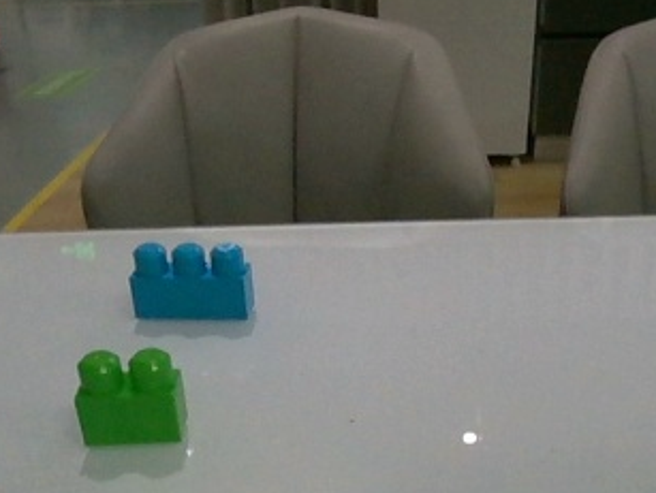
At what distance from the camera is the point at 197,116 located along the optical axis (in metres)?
1.08

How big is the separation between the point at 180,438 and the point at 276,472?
7.3 centimetres

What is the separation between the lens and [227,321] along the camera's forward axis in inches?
27.77

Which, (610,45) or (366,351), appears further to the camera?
(610,45)

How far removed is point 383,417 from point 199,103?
62.1 cm

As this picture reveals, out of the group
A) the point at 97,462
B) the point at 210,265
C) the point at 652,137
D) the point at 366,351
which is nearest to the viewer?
the point at 97,462

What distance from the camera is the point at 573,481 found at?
0.49 m

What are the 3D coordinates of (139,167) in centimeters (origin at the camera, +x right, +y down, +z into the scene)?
(-22.3, -9.2, 104.0)

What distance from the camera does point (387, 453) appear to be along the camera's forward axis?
20.82 inches

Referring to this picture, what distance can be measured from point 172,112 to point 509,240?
1.508 feet

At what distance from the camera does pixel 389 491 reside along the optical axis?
1.623ft

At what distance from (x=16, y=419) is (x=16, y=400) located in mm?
27

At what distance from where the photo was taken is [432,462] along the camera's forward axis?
0.52m

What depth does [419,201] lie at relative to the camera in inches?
39.65

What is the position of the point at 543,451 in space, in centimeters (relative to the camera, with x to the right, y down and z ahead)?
(13.6, 12.9, 52.3)

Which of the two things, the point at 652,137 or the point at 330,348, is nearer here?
the point at 330,348

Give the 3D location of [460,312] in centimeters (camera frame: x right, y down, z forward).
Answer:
(11.0, 5.5, 70.5)

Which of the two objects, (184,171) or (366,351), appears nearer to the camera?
(366,351)

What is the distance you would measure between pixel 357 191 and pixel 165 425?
58.3cm

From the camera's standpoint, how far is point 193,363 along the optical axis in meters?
0.64

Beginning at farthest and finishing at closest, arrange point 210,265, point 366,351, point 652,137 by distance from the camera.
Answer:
1. point 652,137
2. point 210,265
3. point 366,351

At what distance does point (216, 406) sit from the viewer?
1.920 feet

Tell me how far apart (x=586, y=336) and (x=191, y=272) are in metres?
0.32
